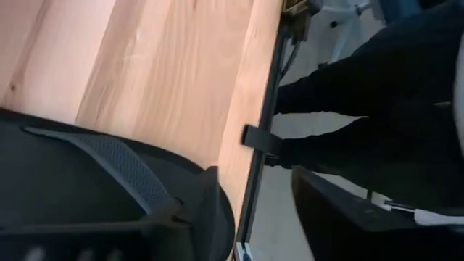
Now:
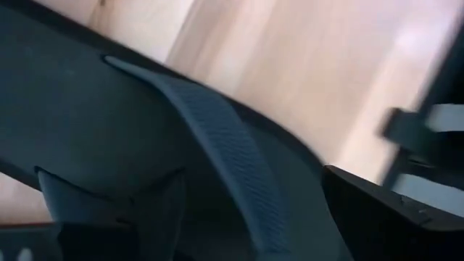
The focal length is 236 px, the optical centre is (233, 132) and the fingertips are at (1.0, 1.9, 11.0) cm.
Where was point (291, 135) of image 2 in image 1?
[178, 156]
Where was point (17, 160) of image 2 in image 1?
out of view
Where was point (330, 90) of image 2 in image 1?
[199, 121]
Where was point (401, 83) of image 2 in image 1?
[246, 108]
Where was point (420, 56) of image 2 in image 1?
[256, 87]
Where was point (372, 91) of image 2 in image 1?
[228, 117]
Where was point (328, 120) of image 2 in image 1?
[203, 141]
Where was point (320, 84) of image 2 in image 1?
[192, 119]
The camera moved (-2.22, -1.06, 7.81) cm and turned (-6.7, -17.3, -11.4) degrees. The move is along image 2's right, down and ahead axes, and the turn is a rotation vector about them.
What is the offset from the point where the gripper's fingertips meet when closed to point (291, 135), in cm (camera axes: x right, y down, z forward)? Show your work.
Same point in image 1: (178, 156)
Lens distortion: small
Corrected for the turn = (178, 156) rotated by (6.7, 17.3, 11.4) degrees = (249, 124)
Disparity in x = 249 - 291 = -42 px
Pixels from centre = 249 - 233 = 16 px
Depth = (focal length · move right - pixels from centre · move ahead) / disparity = (236 · (-2.22) - 16 · 7.81) / (-42) = (-523.92 - 124.96) / (-42) = -648.88 / (-42) = 15.4 cm
Right of the camera = (x - centre x) · depth / focal length = (291 - 233) · 15.4 / 236 = 3.8 cm
Down from the camera = (y - centre y) · depth / focal length = (135 - 132) · 15.4 / 236 = 0.2 cm
Offset = (right, down, depth) - fingertips = (3.8, 0.2, 15.4) - (1.0, 1.9, 11.0) = (2.8, -1.7, 4.4) cm
Between the fingers? no
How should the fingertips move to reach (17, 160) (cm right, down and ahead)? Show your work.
Same point in image 1: out of view, so can't triangulate
Estimated depth ≈ 11.8 cm
Right of the camera ≈ -11.0 cm
Down from the camera ≈ 1.4 cm
Offset = (right, down, depth) - fingertips = (-11.0, 1.4, 11.8) - (1.0, 1.9, 11.0) = (-12.0, -0.5, 0.8) cm
Between the fingers? no
